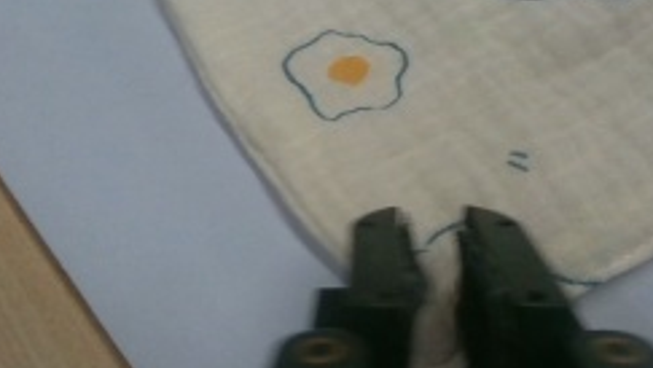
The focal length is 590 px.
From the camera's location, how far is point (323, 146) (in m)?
0.145

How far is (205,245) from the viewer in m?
0.141

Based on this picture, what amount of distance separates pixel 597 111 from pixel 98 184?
0.128 m

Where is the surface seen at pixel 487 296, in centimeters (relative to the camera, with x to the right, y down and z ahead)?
(2.3, 1.6, 8.0)

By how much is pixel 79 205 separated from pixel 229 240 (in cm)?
3.8

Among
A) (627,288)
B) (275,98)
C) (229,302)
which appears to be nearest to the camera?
(627,288)

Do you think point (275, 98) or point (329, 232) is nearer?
point (329, 232)

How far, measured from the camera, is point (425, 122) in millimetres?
148

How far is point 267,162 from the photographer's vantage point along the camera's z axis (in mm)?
142

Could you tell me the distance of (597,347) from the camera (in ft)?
0.214

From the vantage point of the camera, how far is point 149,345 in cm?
12.7

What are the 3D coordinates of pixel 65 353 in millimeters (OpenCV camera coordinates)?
(-56, 37, 130)

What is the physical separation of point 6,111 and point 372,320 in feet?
0.426

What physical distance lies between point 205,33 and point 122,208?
2.23 inches

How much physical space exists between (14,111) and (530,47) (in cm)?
13.9

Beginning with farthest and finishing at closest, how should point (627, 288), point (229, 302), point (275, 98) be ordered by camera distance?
point (275, 98) > point (229, 302) > point (627, 288)

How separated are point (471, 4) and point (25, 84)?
126 mm

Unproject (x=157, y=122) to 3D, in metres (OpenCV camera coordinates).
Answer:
(-0.043, -0.016, 0.157)

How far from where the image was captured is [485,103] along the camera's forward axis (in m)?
0.150

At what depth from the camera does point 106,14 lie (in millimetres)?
181

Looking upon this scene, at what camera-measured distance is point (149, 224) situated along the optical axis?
14.6cm

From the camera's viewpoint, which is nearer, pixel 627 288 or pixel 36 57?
pixel 627 288

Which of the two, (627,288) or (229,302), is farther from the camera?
(229,302)
